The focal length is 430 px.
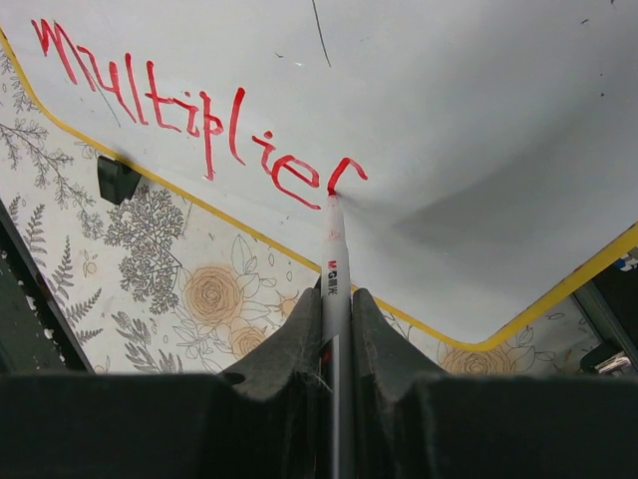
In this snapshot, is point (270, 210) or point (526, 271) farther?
point (270, 210)

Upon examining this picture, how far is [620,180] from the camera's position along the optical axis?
118mm

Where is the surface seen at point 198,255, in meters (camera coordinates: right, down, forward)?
(-0.078, 0.011, 0.286)

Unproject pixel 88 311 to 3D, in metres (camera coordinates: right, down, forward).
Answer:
(-0.161, 0.050, 0.306)

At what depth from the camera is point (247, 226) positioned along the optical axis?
24.7 cm

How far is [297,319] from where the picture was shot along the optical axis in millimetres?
111

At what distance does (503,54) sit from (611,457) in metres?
0.108

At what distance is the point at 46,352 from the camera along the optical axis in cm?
31.5

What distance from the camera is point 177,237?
0.288 metres

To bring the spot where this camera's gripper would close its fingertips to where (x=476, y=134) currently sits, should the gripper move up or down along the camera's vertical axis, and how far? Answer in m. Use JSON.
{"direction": "up", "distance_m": 0.053}

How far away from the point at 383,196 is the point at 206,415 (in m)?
0.146

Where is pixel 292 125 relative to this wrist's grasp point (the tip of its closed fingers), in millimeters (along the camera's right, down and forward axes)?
(-17, -65, 22)

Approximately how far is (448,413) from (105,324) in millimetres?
318

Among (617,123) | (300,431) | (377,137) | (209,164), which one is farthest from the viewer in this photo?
(209,164)

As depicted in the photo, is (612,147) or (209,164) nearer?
(612,147)

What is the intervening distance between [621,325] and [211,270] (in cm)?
23.0

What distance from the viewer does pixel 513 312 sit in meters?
0.184

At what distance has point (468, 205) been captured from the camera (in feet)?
0.506

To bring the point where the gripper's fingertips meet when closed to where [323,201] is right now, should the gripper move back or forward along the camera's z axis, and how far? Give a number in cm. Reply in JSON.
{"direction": "forward", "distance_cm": 4.7}

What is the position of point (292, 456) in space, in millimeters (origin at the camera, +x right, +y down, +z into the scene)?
(-4, 32, 63)

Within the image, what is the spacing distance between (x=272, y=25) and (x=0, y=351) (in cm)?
32.1

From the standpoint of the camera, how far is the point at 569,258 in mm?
148

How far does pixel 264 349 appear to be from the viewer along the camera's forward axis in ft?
0.298

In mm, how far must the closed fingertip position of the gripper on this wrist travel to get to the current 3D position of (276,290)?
132

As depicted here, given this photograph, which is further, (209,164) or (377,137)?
(209,164)

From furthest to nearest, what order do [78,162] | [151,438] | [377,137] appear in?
[78,162]
[377,137]
[151,438]

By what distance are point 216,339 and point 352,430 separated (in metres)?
0.213
